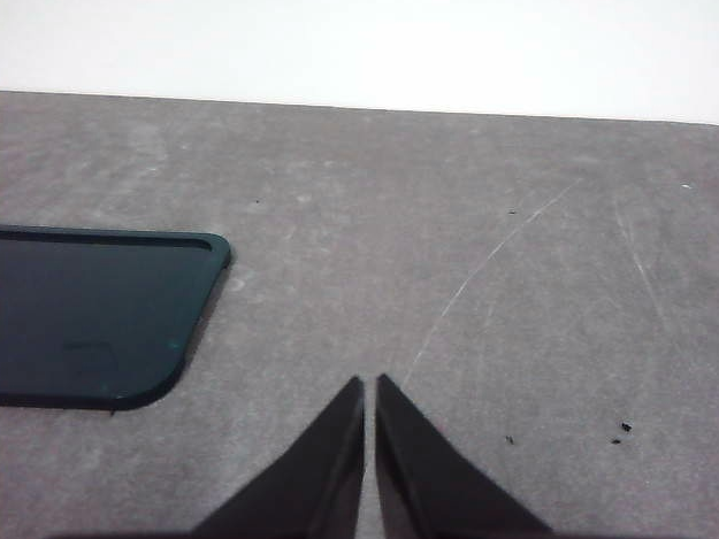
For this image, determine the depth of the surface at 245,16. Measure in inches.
24.9 inches
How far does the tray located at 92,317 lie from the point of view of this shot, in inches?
12.3 inches
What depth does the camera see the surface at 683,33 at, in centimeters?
62.6 centimeters
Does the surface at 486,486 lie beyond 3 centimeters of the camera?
Yes
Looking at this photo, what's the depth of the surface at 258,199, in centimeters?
46.0 centimeters
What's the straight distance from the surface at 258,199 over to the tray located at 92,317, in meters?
0.186 meters
